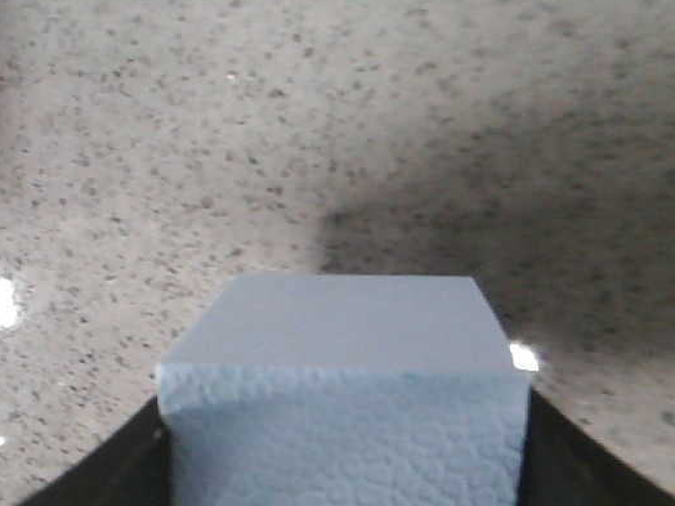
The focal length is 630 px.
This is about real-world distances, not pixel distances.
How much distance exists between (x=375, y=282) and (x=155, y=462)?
7.4 centimetres

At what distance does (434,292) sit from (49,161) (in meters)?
0.138

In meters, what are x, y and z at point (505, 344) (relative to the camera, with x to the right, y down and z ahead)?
(0.030, 0.017, 0.114)

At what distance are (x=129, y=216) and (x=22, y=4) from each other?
0.074 meters

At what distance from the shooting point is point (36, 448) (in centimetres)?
22.8

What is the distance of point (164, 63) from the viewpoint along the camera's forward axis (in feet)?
0.638

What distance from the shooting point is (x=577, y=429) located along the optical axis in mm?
95

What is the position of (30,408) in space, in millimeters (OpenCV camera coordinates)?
(-108, 55, 226)

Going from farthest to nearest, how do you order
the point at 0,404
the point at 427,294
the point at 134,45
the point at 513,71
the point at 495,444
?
the point at 0,404
the point at 134,45
the point at 513,71
the point at 427,294
the point at 495,444

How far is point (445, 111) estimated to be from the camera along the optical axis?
177mm

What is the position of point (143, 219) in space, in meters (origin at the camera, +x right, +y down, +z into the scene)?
(-0.062, -0.011, 0.203)

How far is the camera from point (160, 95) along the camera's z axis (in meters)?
0.196

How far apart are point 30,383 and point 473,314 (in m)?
0.168

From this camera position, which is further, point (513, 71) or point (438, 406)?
point (513, 71)

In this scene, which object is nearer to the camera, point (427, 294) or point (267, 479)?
point (267, 479)

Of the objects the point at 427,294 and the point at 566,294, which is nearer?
the point at 427,294

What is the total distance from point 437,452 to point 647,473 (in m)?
0.106

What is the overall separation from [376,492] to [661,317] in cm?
10.6

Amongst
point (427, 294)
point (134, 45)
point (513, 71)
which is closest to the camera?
point (427, 294)

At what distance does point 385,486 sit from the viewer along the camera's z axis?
4.15 inches

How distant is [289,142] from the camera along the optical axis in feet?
0.616

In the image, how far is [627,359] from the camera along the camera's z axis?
0.175 meters

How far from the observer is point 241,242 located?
195 mm
